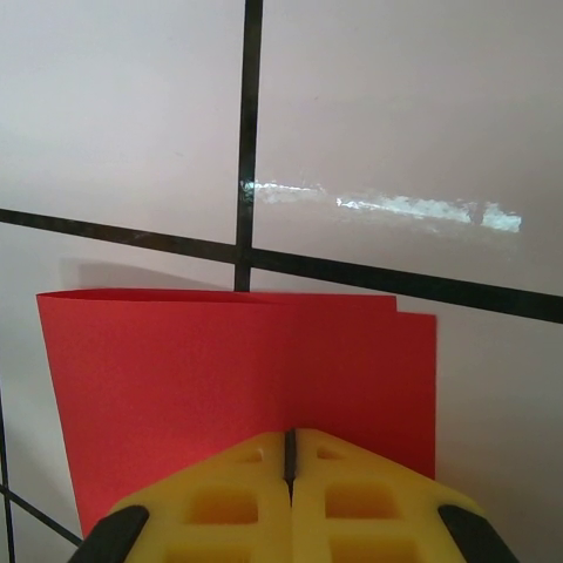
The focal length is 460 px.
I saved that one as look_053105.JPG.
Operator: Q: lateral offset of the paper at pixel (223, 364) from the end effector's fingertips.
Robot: 1.4cm left
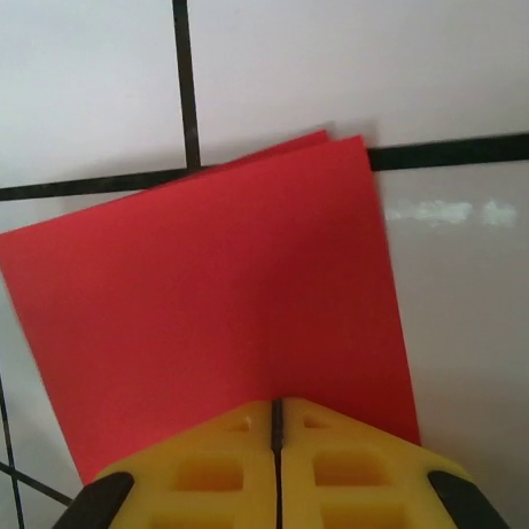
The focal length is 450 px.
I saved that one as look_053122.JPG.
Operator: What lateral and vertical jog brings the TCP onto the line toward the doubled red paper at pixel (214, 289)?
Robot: 1.3cm left, then 2.7cm up
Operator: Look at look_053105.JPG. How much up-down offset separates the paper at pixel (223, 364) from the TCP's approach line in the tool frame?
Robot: 1.4cm up
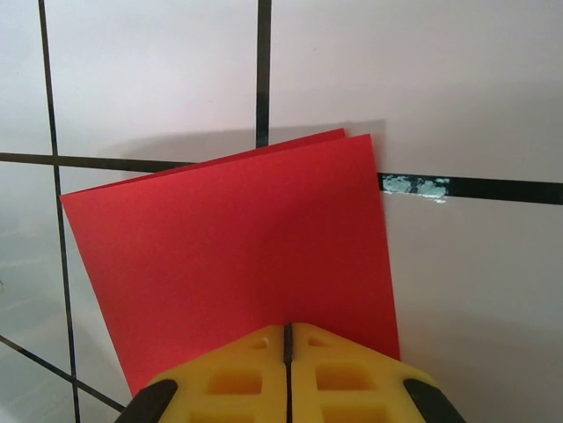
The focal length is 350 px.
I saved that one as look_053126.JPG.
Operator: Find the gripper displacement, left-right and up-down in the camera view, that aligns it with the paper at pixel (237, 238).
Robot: 1.4cm left, then 2.5cm up
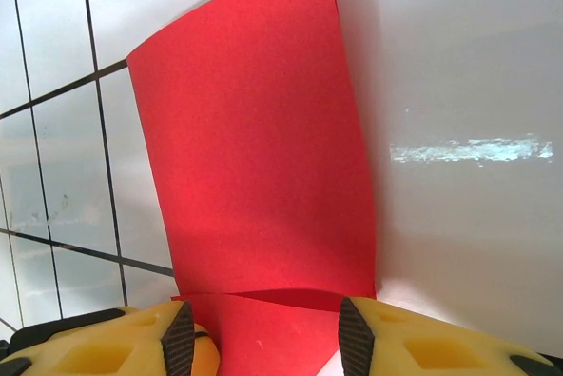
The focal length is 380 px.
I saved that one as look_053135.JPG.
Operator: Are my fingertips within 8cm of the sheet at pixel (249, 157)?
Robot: Yes
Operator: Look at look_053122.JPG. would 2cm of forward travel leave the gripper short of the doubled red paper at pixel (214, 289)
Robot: No
